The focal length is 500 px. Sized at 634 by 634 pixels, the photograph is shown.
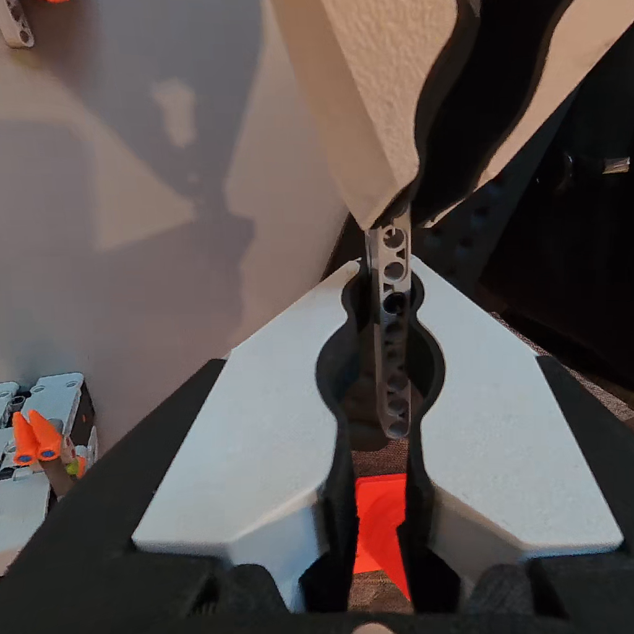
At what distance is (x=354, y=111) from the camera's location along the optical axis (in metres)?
0.07

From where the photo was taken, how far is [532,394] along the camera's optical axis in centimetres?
8.2

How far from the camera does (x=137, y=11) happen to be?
238 mm

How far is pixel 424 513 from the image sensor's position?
70mm

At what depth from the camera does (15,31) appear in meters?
0.23

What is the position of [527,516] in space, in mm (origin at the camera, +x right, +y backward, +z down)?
(29, -64, 27)

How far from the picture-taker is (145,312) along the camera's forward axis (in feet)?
1.01

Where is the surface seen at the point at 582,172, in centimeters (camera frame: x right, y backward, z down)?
(16.7, -28.8, -9.0)

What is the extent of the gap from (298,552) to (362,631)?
2.1cm

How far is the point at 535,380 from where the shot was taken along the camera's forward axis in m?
0.09

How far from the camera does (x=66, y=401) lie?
294 mm

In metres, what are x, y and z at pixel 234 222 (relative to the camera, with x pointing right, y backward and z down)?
(-0.043, -0.294, -0.054)

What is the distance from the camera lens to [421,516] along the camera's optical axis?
0.241ft
